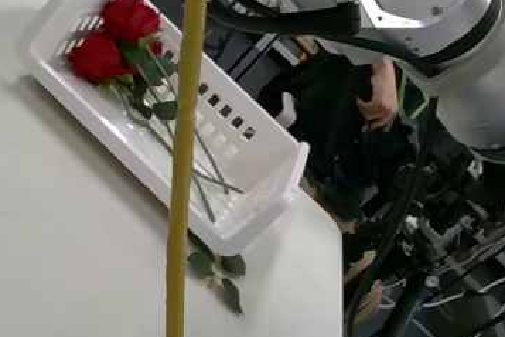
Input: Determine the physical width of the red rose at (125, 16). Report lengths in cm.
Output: 6.7
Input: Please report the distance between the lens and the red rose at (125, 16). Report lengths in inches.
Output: 29.2
